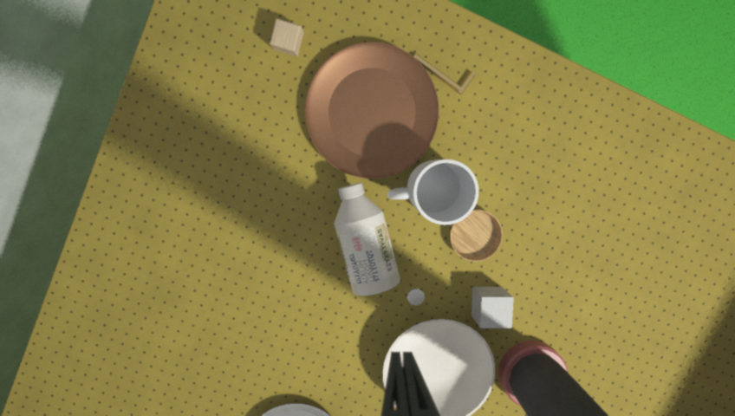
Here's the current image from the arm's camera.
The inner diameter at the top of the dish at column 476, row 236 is 6.5 centimetres.
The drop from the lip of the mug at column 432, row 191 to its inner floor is 6.8 centimetres.
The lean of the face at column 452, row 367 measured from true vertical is 90 deg.
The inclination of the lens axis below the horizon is 83 deg.
